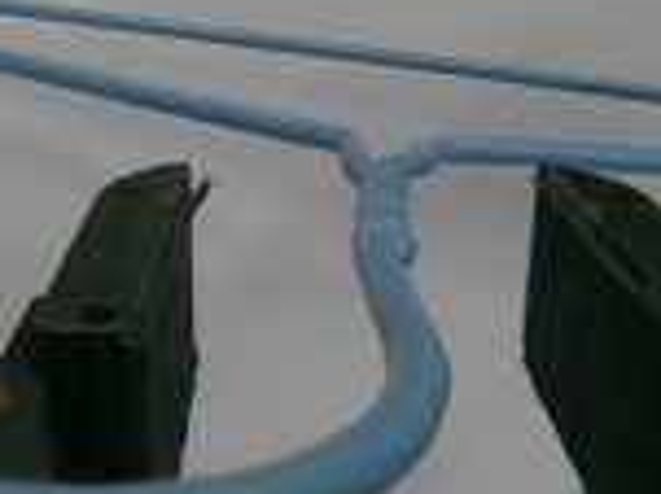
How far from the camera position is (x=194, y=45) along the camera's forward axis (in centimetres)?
26.9

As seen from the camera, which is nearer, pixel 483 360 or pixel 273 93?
pixel 483 360

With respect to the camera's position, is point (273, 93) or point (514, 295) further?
point (273, 93)

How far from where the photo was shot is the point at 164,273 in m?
0.082

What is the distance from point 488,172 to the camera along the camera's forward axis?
26.2 cm

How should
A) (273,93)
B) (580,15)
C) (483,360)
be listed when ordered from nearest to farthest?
(483,360)
(273,93)
(580,15)

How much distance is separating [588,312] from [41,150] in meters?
0.167

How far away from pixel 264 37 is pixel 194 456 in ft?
0.453

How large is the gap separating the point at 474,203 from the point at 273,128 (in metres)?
0.056

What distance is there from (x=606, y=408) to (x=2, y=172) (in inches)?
6.57

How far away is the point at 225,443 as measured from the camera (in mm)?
184

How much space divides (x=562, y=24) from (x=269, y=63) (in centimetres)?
11.5

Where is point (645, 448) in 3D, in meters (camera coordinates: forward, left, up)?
(0.081, -0.026, -0.016)

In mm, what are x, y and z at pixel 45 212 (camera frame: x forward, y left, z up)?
(212, 65, 8)

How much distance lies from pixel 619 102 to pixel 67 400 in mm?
261

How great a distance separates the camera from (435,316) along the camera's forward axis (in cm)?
22.1

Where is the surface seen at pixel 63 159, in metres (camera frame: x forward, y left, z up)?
(0.224, 0.064, 0.021)

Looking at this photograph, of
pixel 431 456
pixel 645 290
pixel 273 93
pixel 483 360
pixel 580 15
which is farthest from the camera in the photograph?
pixel 580 15

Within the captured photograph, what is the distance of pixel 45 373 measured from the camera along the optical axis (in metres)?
0.073

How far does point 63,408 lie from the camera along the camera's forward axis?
0.073 meters

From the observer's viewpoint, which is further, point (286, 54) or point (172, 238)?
point (286, 54)

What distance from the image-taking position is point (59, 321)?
0.239 ft

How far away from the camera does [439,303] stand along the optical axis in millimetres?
224
